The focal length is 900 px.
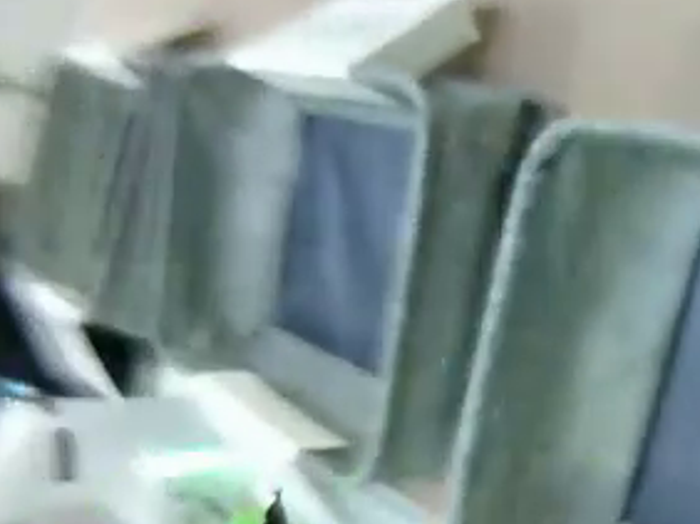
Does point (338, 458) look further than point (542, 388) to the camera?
Yes

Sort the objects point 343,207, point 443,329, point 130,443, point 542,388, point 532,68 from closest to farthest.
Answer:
1. point 542,388
2. point 443,329
3. point 532,68
4. point 343,207
5. point 130,443

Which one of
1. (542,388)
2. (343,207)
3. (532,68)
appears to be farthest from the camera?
(343,207)

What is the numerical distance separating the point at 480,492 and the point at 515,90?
0.241 m

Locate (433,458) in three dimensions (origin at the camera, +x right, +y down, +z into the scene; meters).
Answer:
(0.044, 0.108, 0.490)

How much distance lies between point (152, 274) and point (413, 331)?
285 mm

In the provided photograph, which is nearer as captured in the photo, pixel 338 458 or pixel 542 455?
pixel 542 455

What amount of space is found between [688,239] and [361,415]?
0.252 meters

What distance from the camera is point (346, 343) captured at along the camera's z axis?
62.1 cm

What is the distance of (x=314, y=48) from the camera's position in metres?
0.528

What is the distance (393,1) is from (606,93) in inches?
6.00

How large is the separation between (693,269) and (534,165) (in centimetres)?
10.1

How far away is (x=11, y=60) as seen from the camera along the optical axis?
2476 millimetres

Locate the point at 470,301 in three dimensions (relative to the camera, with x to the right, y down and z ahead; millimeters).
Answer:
(63, 21, 472)

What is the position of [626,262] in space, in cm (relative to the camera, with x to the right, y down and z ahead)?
(13.1, 0.0, 41.8)

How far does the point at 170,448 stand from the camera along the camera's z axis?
0.954m

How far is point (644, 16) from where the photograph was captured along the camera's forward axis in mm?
454

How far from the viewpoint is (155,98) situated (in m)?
0.693

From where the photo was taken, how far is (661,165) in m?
0.402

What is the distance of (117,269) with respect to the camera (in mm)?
708

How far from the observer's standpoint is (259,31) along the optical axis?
0.749m

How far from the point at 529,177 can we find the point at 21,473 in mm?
687

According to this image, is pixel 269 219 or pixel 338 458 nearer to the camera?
pixel 338 458
